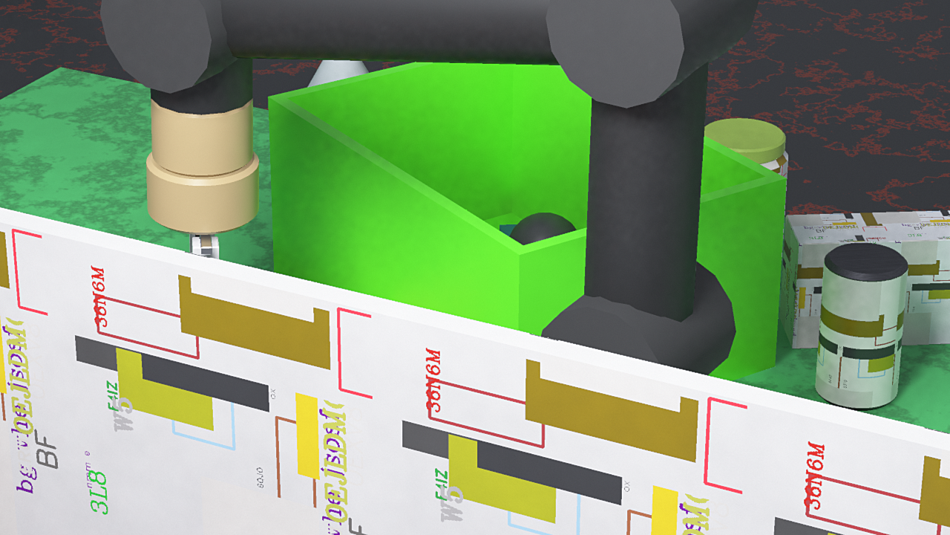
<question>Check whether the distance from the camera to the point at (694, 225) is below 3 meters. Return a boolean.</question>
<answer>True</answer>
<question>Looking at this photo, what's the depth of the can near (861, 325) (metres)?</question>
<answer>Approximately 2.00 meters</answer>
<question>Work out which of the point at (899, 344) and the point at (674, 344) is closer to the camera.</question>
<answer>The point at (674, 344)</answer>
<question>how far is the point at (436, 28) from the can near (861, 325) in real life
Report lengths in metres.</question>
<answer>Approximately 0.50 meters</answer>
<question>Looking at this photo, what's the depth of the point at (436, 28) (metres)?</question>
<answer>Approximately 1.68 meters</answer>
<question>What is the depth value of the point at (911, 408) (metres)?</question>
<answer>Approximately 2.04 meters</answer>
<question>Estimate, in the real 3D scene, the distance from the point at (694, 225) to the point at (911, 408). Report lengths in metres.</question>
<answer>Approximately 0.43 meters</answer>
